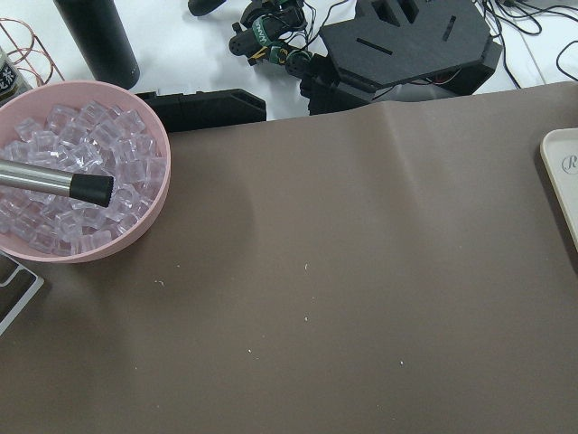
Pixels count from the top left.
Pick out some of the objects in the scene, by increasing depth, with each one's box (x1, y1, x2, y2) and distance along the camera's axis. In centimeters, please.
metal muddler: [0, 160, 114, 207], 40.9 cm
clear plastic ice cube: [4, 141, 31, 162], 42.9 cm
clear plastic ice cube: [29, 224, 60, 254], 43.2 cm
clear plastic ice cube: [33, 130, 58, 152], 44.0 cm
clear plastic ice cube: [81, 208, 107, 230], 44.2 cm
clear plastic ice cube: [118, 214, 138, 233], 44.2 cm
clear plastic ice cube: [14, 118, 42, 142], 44.4 cm
pink bowl: [0, 80, 171, 263], 44.8 cm
clear plastic ice cube: [145, 157, 166, 184], 45.3 cm
clear plastic ice cube: [117, 160, 146, 184], 45.8 cm
clear plastic ice cube: [59, 122, 88, 147], 45.8 cm
clear plastic ice cube: [89, 119, 122, 149], 46.0 cm
clear plastic ice cube: [115, 110, 146, 137], 46.0 cm
clear plastic ice cube: [47, 104, 79, 135], 46.1 cm
clear plastic ice cube: [76, 100, 107, 129], 46.2 cm
clear plastic ice cube: [131, 134, 157, 157], 46.4 cm
glass jar: [0, 47, 32, 106], 50.2 cm
black cylinder: [54, 0, 140, 89], 56.4 cm

